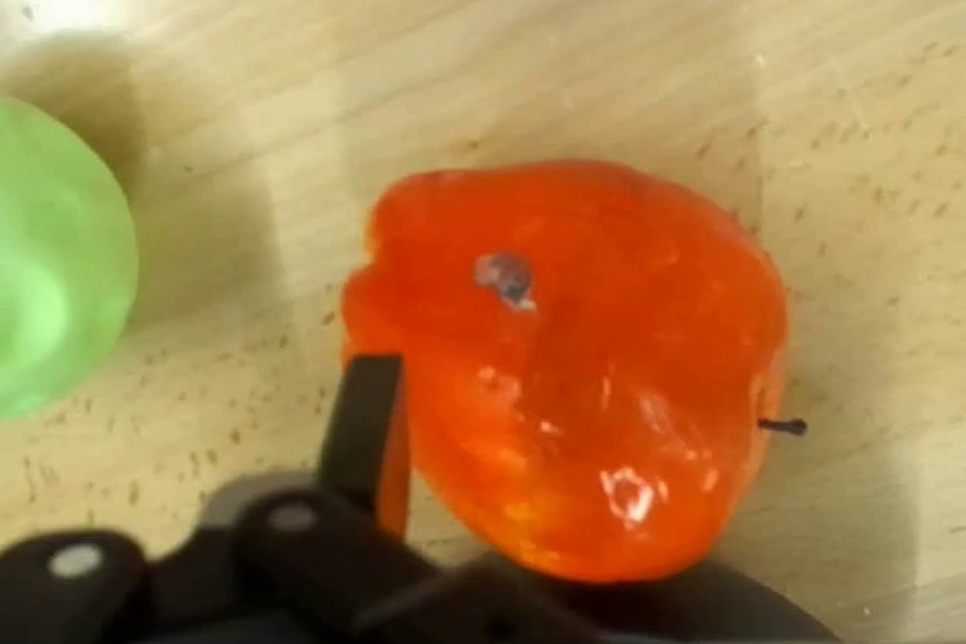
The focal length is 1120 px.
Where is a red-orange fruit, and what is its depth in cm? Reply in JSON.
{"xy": [571, 368], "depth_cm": 18.1}
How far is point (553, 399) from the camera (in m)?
0.182
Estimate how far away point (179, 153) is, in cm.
24.5
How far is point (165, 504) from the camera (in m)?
0.283
